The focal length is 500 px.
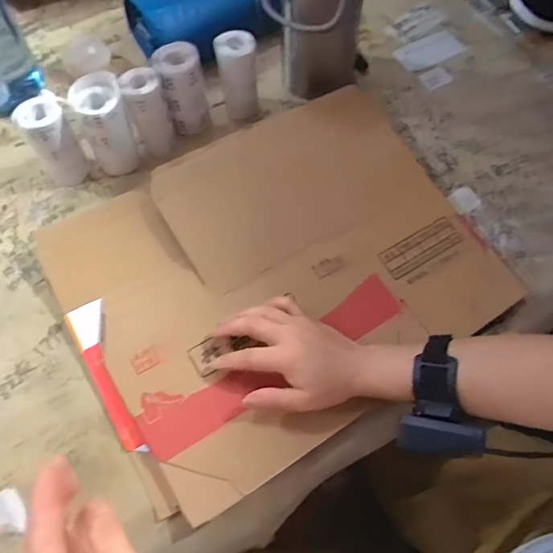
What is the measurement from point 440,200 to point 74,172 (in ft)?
1.458

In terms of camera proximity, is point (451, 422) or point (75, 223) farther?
point (75, 223)

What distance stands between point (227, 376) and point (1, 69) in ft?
1.693

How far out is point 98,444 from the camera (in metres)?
0.479

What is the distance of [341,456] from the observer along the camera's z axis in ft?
1.619

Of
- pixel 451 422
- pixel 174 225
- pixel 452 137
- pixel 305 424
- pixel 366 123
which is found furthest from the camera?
pixel 452 137

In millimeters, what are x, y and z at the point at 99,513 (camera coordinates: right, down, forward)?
(-102, 136, 286)

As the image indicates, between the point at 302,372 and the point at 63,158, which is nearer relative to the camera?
the point at 302,372

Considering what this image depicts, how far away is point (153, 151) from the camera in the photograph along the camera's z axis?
632 millimetres

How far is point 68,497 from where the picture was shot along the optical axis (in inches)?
11.32

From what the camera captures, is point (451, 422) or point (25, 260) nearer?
point (451, 422)

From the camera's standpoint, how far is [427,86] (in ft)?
2.268

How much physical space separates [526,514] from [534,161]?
1.442ft

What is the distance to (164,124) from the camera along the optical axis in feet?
1.982

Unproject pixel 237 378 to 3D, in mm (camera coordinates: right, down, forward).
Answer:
(-39, 103, 499)

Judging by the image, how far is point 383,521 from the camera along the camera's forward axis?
0.684 metres

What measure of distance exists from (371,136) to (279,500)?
0.420m

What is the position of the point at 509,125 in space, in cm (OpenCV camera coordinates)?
(32.7, -21.1, 69.5)

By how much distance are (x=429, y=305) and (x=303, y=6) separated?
36.4cm

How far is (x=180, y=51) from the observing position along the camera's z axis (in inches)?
22.91

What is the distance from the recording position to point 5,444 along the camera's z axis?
47.7 centimetres

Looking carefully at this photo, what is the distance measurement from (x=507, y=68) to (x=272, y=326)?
63.9 centimetres

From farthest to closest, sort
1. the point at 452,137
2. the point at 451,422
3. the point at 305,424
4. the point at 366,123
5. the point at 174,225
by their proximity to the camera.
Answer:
the point at 452,137
the point at 366,123
the point at 174,225
the point at 305,424
the point at 451,422
